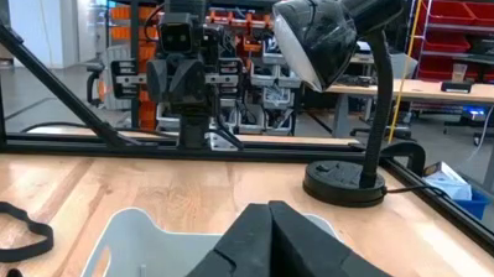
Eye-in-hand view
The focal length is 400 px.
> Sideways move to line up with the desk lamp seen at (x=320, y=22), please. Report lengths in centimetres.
right: 10.1 cm
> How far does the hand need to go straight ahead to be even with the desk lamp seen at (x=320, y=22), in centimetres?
approximately 41.5 cm
